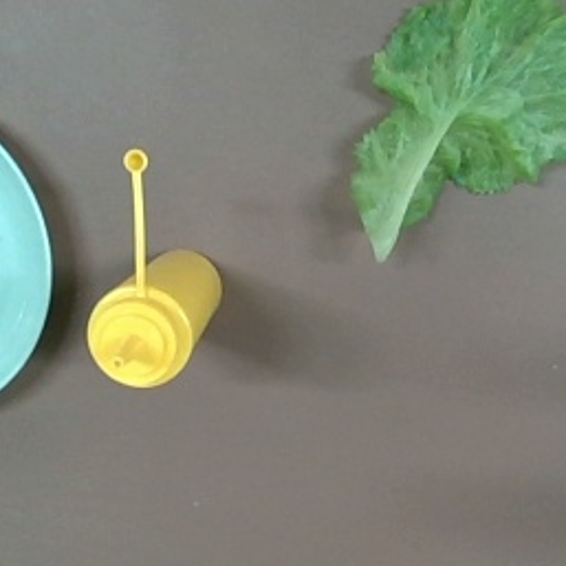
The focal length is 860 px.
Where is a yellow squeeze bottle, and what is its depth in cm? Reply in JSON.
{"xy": [146, 327], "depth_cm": 37.3}
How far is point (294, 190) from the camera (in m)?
0.50
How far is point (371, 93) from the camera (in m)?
0.48
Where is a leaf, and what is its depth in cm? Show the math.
Pixel: (487, 69)
Edges: (412, 9), (506, 189)
Apparent size = sqrt((506 - 412)^2 + (189 - 9)^2) = 203 px
Actual size: about 11.3 cm
Depth = focal length * actual size / apparent size = 860 * 11.3 / 203 = 47.9 cm
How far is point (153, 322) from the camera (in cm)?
37.3
